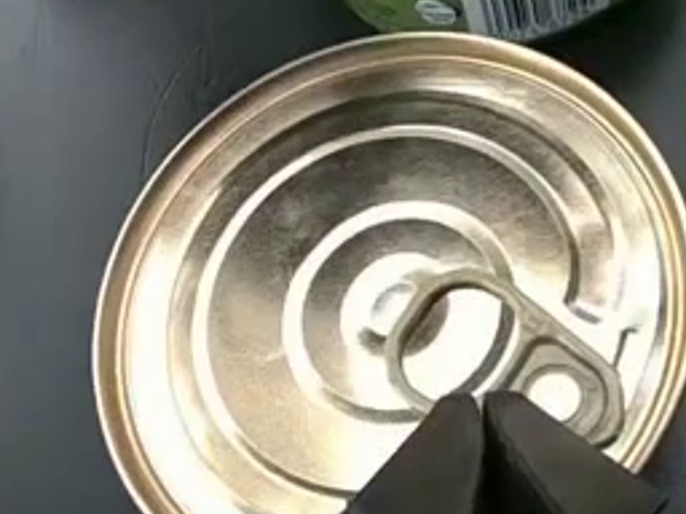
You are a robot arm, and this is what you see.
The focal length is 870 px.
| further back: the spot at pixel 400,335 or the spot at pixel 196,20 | The spot at pixel 196,20 |
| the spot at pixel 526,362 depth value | 0.12 metres |
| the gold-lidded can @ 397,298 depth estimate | 0.13 metres |
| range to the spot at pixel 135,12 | 0.22 metres |
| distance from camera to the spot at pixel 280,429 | 0.12 metres |
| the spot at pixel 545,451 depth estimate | 0.08 metres |
